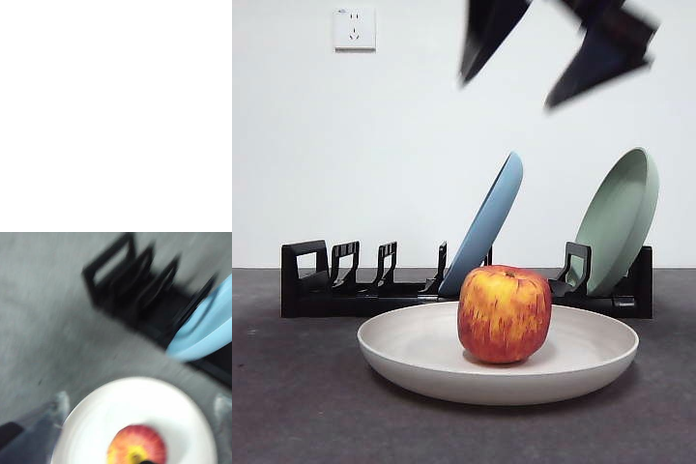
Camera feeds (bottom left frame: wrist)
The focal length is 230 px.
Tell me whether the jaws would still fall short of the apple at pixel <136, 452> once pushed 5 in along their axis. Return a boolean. false
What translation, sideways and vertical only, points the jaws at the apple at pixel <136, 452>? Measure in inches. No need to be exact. 0 in to the left and 4 in down.
